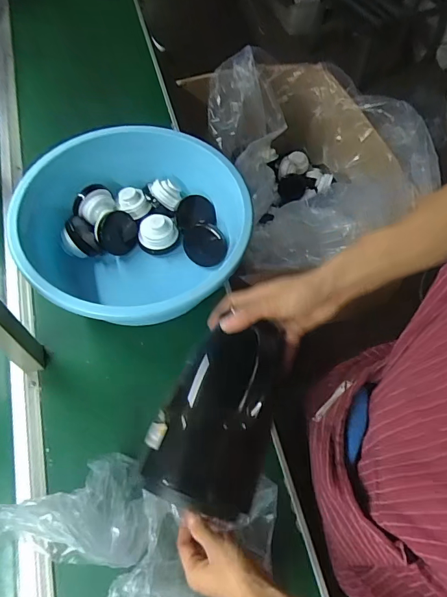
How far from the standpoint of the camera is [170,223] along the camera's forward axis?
755mm

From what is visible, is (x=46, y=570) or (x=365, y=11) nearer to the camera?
(x=46, y=570)

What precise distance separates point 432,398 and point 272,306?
196 mm

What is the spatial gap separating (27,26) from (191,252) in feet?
2.292

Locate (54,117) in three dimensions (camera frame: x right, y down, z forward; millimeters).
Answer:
(-446, -477, 1122)

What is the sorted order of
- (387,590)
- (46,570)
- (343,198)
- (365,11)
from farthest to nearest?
(365,11) → (343,198) → (46,570) → (387,590)

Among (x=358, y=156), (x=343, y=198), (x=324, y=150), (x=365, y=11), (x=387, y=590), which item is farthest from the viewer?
(x=365, y=11)

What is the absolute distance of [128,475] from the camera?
581 mm

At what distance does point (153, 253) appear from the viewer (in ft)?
2.495

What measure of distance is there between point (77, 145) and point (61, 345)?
12.90 inches

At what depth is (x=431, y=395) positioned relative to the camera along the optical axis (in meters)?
0.322

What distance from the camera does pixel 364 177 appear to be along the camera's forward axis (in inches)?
37.73

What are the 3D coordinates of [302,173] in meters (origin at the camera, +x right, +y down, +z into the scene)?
(0.222, -0.353, 1.207)

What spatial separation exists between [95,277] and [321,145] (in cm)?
72.5

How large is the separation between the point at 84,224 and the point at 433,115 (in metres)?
1.695

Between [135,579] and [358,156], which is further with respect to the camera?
[358,156]

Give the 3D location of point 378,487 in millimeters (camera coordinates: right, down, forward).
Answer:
(148, 180, 404)

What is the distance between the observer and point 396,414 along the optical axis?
0.377 m

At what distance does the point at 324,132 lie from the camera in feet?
3.609

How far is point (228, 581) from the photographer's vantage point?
449 mm

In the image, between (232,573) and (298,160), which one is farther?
(298,160)

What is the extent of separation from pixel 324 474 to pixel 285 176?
884 mm

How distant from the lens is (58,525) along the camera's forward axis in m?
0.464
